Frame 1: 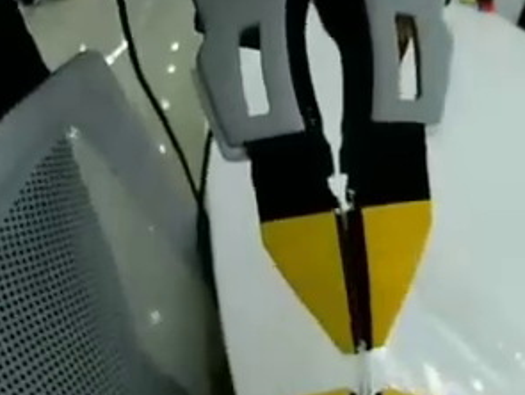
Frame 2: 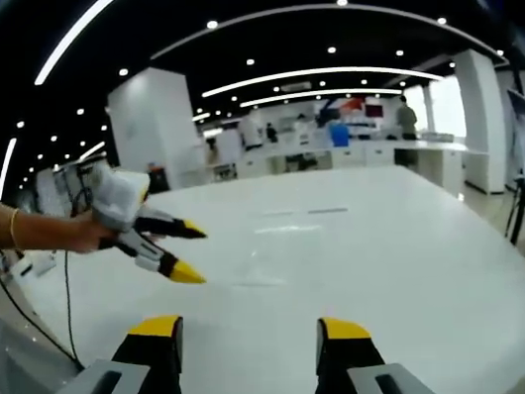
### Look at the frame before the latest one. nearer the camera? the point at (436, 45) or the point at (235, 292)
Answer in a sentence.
The point at (436, 45) sits closer.

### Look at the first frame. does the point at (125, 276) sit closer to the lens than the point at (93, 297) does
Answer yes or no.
No

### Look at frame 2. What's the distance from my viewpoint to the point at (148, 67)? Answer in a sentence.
I'd estimate 1925 mm.

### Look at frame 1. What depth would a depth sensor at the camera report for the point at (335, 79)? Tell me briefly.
Depth: 525 mm.

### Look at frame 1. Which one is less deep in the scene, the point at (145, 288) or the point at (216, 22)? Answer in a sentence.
Pretty sure it's the point at (216, 22).

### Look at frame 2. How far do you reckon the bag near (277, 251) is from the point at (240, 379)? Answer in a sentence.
I'd say 282 mm.

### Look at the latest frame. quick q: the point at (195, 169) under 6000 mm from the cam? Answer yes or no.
Yes

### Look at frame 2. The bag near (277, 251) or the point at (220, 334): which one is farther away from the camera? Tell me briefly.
Probably the bag near (277, 251).

